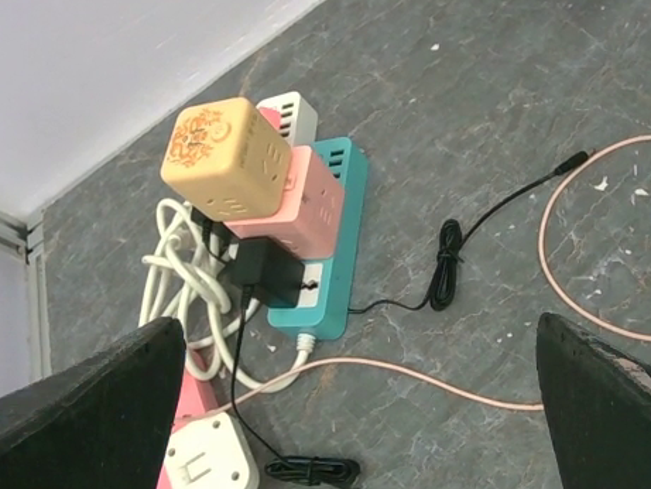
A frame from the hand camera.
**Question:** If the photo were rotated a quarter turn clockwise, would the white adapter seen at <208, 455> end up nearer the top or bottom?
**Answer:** Top

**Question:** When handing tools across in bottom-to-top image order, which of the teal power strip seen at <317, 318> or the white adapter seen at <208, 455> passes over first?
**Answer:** The white adapter

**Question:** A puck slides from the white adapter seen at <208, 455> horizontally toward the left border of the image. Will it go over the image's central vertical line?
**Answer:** No

